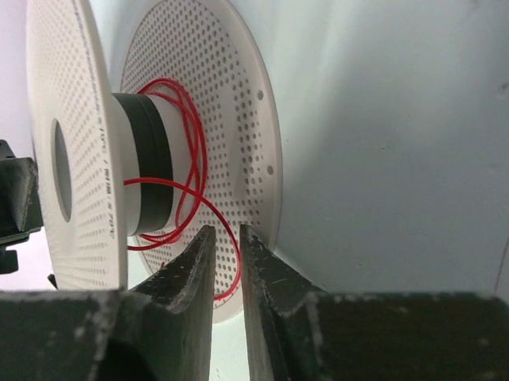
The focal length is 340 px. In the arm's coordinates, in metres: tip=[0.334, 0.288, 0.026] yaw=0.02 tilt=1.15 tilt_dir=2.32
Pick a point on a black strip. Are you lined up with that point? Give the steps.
Black strip: pixel (154, 159)
Where the gripper would land, going straight down: (227, 231)
Offset right in the image ≈ -0.055 m
Offset up in the image ≈ 0.030 m
Image right, in the arm's axes = (cos(yaw), sin(yaw)) = (cos(0.02), sin(0.02)) = (1.000, 0.020)
Image up, in the arm's axes = (-sin(yaw), cos(yaw)) = (-0.020, 1.000)
Move = offset right × image right + offset up × image up = -0.055 × (1.000, 0.020) + 0.030 × (-0.020, 1.000) = (-0.056, 0.029) m
Goal = tip + move = (0.334, 0.288) + (-0.056, 0.029) = (0.278, 0.317) m
Length of the move = √((-0.056)² + 0.029²) = 0.063 m
Lined up (within 0.02 m)? 0.063 ≥ 0.02, so no
